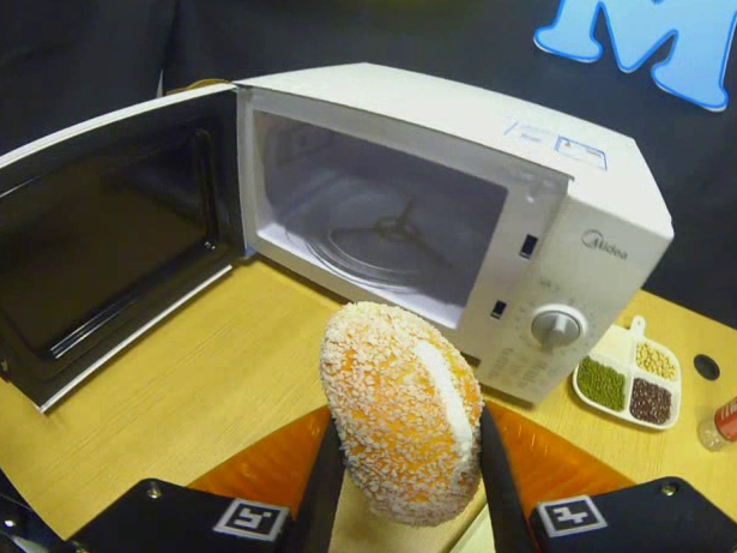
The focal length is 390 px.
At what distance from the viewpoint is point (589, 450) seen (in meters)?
0.30

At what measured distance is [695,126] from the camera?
39.4 centimetres

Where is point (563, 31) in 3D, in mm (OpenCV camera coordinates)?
(295, -429, 419)

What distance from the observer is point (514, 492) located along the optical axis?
78mm

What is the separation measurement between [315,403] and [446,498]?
25.0cm

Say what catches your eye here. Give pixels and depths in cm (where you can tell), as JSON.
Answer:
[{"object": "microwave oven", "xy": [466, 218]}, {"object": "table", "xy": [179, 400], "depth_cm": 31.8}, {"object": "food", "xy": [402, 428], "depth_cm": 11.4}]

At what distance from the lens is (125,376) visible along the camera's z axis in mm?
326

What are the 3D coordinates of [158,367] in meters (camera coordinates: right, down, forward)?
(-0.217, 0.109, 0.342)

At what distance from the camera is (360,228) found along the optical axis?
1.532 ft

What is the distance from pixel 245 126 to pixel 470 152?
0.23 m

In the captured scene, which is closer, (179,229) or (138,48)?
(179,229)

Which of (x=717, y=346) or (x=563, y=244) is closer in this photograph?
(x=563, y=244)

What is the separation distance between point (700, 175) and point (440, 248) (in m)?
0.48

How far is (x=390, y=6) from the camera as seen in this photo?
1.650ft

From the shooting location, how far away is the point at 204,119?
29.8 cm

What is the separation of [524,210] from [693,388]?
409 millimetres

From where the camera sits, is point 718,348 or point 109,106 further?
point 109,106

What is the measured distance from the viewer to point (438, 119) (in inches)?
10.77
